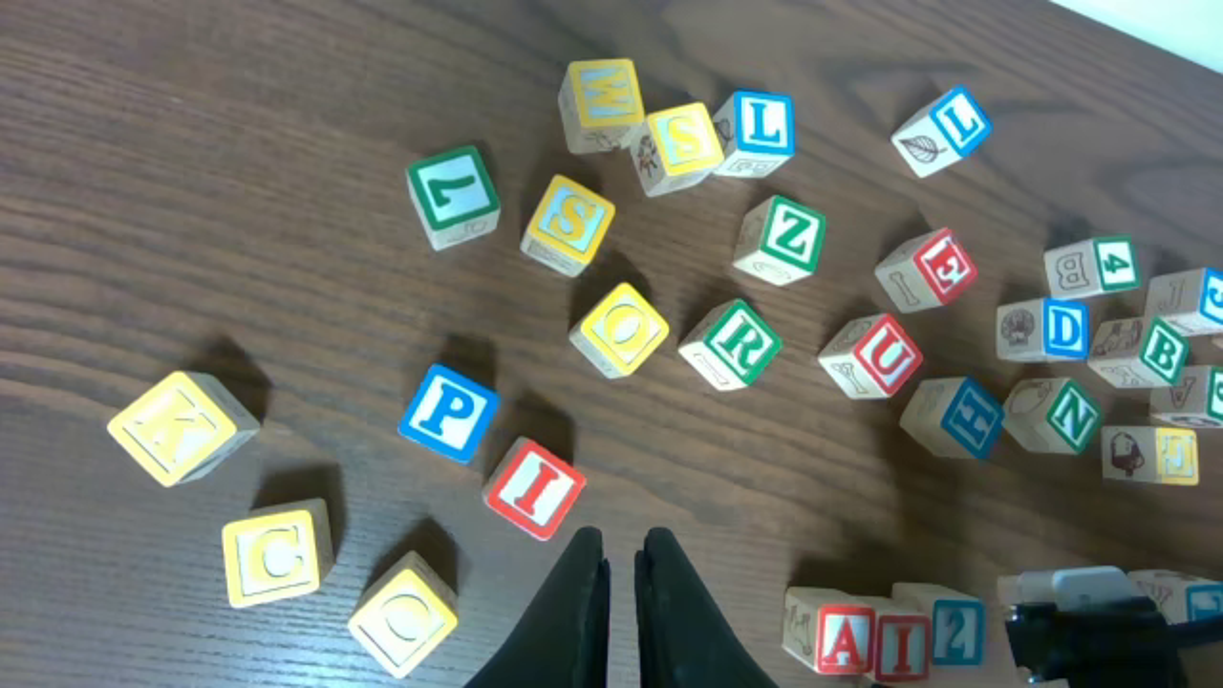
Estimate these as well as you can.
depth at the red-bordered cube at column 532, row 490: 25 centimeters
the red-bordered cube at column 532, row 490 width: 3 centimeters
